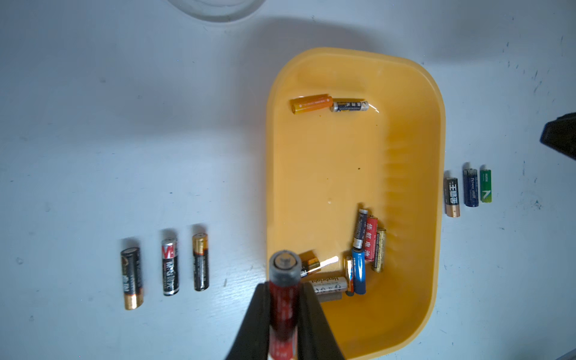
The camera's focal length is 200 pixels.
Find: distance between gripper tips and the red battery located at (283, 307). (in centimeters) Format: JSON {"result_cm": 1.5}
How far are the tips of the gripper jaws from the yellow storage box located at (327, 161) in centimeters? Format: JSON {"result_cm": 15.3}
